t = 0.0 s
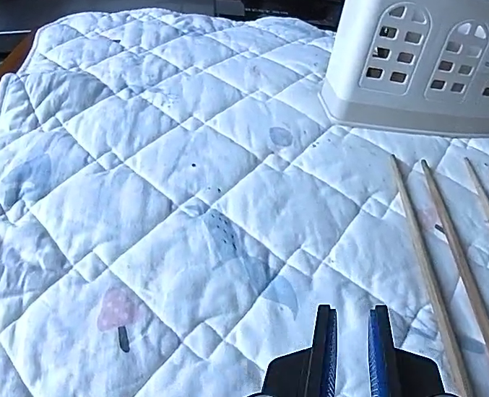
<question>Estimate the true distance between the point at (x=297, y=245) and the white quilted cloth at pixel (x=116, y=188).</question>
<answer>12.6 cm.</answer>
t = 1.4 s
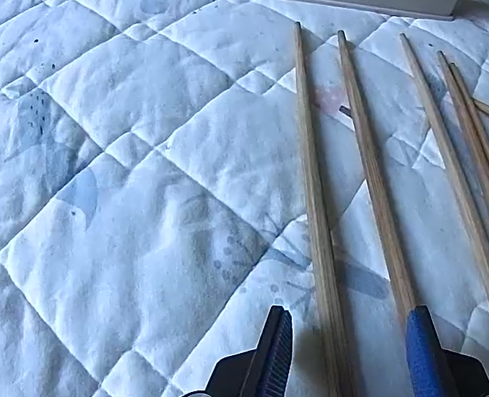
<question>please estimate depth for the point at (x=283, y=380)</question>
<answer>10.9 cm.</answer>
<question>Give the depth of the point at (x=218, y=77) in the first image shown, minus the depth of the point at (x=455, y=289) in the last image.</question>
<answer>27.2 cm.</answer>
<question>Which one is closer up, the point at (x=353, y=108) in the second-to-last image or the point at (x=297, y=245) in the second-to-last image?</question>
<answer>The point at (x=297, y=245) in the second-to-last image.</answer>
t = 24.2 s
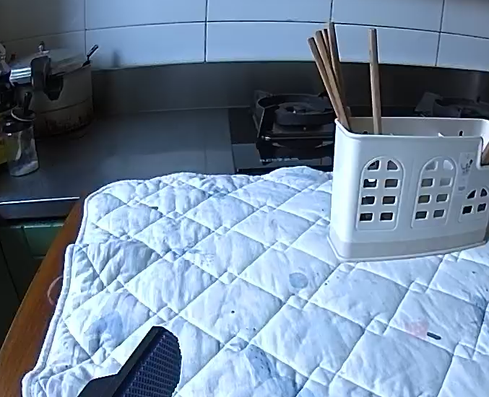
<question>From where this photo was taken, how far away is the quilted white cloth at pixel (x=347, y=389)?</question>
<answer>30.8 cm.</answer>
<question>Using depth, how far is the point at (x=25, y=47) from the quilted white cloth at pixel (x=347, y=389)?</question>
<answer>117.9 cm.</answer>
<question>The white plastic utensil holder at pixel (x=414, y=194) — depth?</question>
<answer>43.8 cm.</answer>
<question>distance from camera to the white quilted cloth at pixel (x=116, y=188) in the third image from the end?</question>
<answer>29.1 cm.</answer>
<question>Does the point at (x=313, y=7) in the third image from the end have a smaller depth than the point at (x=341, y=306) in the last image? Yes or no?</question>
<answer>No.</answer>
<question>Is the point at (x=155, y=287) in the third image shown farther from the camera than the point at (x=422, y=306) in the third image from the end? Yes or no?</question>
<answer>Yes.</answer>
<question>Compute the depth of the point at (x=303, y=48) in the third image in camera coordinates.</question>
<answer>114.9 cm.</answer>
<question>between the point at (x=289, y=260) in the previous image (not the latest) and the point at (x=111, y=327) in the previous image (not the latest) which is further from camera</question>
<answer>The point at (x=289, y=260) in the previous image (not the latest).</answer>
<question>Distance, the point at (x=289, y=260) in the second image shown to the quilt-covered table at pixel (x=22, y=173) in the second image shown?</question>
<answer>11.3 cm.</answer>
